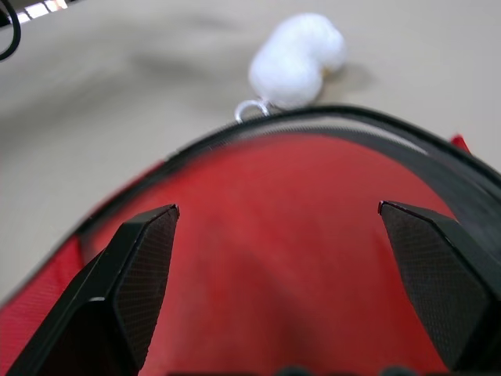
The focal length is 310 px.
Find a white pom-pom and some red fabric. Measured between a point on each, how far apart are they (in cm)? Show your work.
White pom-pom: at (305, 48), depth ≈ 19.8 cm
Red fabric: at (25, 312), depth ≈ 11.8 cm
Difference in the image plane ≈ 18.5 cm
Depth difference = 19.8 − 11.8 = 8.0 cm
Distance = √(difference in the image plane² + depth difference²) = √(18.5² + 8.0²) = 20.2 cm
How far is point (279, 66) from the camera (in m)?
0.196
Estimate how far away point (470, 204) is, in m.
0.123
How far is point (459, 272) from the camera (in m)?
0.065
